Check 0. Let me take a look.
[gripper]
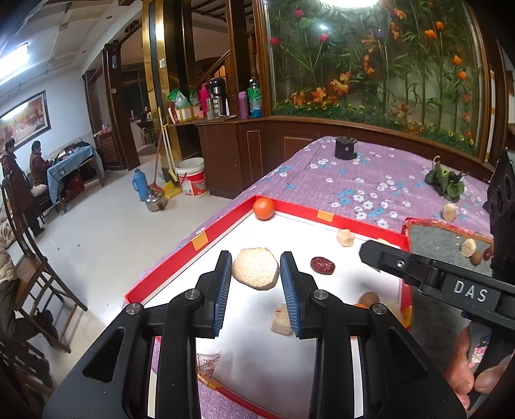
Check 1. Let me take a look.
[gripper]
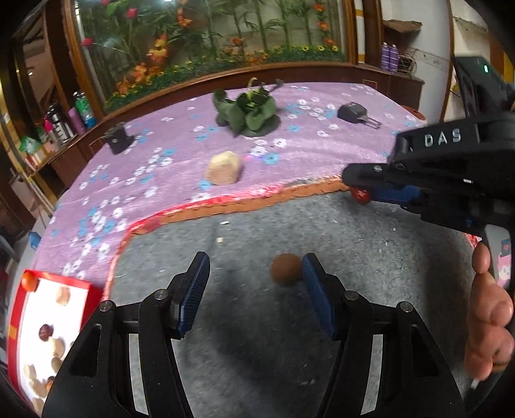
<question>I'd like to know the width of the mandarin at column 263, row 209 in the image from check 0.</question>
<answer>Around 3.4 centimeters across.</answer>
